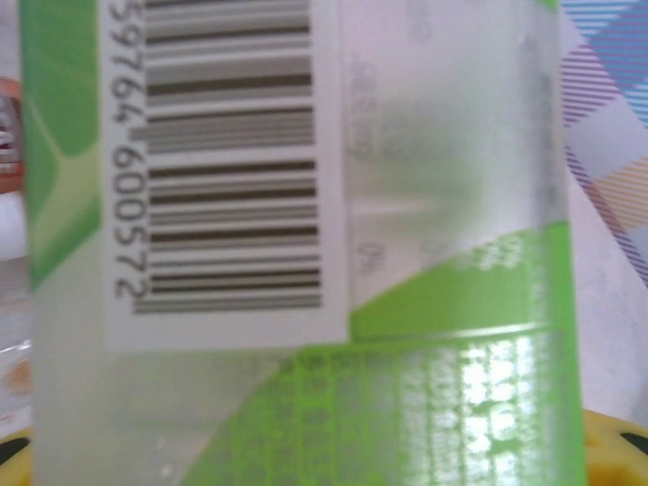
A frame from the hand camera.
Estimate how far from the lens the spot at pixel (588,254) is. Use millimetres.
484
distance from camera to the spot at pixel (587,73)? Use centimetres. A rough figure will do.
54
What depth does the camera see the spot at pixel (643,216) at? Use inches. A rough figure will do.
22
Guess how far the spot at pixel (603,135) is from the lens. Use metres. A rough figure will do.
0.56
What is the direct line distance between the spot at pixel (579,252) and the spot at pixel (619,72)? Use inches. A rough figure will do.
10
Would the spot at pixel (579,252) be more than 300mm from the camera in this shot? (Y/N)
Y.
